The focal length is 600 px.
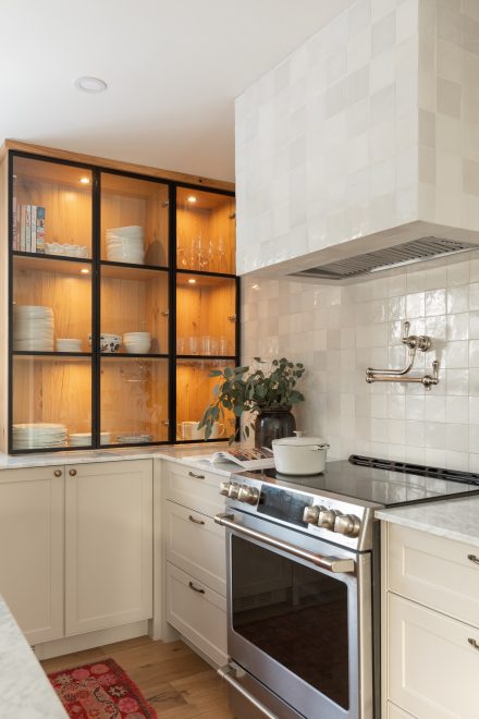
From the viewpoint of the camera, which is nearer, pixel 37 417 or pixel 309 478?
pixel 309 478

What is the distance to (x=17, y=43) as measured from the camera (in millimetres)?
2131

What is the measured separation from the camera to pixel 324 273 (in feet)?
8.29

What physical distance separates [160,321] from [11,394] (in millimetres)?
896

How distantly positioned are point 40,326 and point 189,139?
3.91 feet

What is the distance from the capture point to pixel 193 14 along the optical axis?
1.96 meters

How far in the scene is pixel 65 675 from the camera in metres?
2.59

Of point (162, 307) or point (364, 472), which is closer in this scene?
point (364, 472)

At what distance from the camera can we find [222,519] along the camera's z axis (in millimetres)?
2270

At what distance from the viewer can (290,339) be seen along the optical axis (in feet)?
10.2

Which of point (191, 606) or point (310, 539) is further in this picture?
point (191, 606)

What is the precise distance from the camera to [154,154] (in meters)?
3.11

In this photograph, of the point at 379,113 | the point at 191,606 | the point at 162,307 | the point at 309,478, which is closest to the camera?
the point at 379,113

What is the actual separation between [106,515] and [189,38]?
2.07 m

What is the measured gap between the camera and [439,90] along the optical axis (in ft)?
5.68

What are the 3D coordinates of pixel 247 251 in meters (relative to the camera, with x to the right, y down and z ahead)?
(0.03, -0.44, 2.43)

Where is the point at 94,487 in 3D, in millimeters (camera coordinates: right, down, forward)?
(-688, 605, 2842)

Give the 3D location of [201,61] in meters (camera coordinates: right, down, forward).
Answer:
(-0.14, -1.11, 2.25)

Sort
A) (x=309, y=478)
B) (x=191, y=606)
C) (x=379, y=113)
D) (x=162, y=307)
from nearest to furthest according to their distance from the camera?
1. (x=379, y=113)
2. (x=309, y=478)
3. (x=191, y=606)
4. (x=162, y=307)

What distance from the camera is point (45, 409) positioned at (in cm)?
308

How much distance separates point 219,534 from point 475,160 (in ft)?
5.51

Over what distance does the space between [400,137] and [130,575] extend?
89.9 inches

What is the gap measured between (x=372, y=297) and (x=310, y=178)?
68cm
